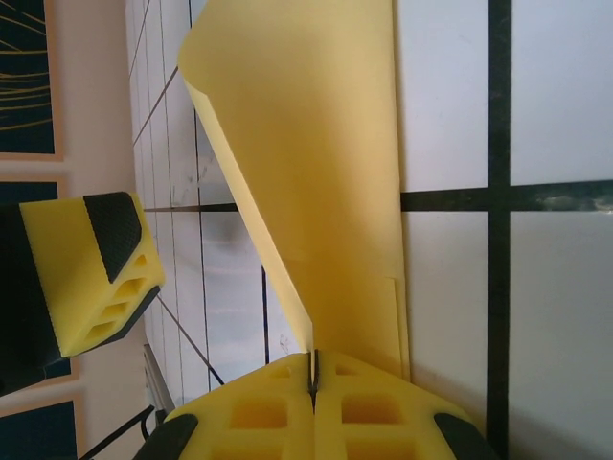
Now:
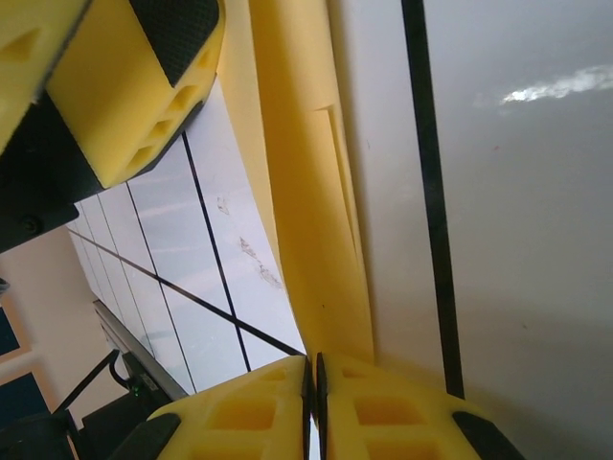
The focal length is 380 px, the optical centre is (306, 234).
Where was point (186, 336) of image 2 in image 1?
hidden
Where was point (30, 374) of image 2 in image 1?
[71, 402]
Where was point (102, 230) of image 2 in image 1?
[169, 292]
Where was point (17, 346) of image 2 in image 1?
[69, 372]
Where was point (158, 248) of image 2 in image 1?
[214, 336]
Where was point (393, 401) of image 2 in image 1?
on the gripper
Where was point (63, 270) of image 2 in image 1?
hidden
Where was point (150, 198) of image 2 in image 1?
[218, 292]
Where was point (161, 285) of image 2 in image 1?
[208, 368]
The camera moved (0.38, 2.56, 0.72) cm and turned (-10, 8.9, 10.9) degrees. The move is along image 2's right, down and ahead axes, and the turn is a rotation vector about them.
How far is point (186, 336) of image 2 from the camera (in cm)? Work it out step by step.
In image 1: hidden, so can't triangulate
Depth by eye ≈ 22.9 cm
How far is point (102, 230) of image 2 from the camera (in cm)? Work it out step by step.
In image 1: (169, 292)
Lens distortion: small
Corrected for the turn = (169, 292) rotated by (10, -8.9, -10.9) degrees = (109, 259)
Shift in y = 259 − 230 = 29 px
Pixels from centre = 259 − 234 = 25 px
Depth = (focal length × move down − pixels from centre × move ahead) / shift = (380 × 2.56 − 25 × 0.72) / 29 = (972.8 − 18) / 29 = 954.8 / 29 = 32.9 cm
